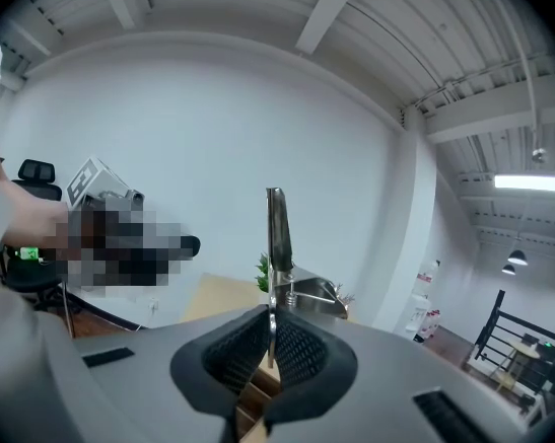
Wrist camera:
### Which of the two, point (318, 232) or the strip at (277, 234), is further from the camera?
point (318, 232)

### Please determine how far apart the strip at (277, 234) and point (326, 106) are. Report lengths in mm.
1488

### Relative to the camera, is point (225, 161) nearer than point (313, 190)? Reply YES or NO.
YES.

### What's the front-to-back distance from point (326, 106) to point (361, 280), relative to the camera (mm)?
223

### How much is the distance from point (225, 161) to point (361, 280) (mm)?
1585

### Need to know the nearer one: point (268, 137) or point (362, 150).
point (268, 137)

